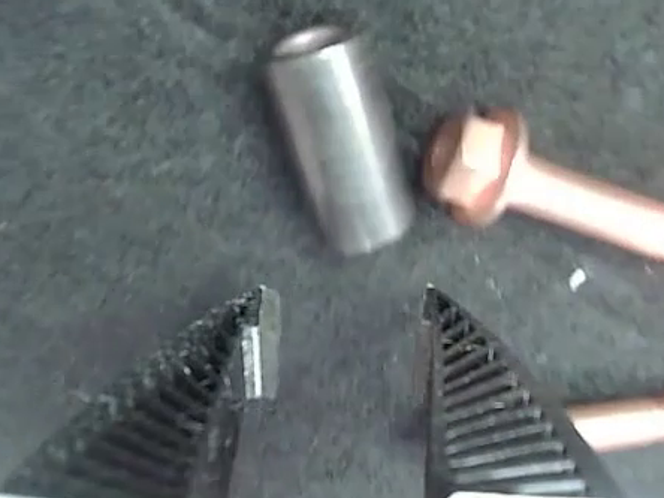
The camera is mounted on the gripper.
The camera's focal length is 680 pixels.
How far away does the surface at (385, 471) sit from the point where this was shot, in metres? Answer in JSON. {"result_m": 0.182}
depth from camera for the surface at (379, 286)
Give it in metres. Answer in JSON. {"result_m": 0.153}
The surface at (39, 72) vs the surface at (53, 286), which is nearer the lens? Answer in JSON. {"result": "surface at (39, 72)"}
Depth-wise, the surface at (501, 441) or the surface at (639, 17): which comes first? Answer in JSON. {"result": "surface at (501, 441)"}
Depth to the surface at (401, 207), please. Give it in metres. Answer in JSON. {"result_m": 0.133}
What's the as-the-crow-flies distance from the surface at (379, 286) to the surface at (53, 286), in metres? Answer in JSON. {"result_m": 0.075}
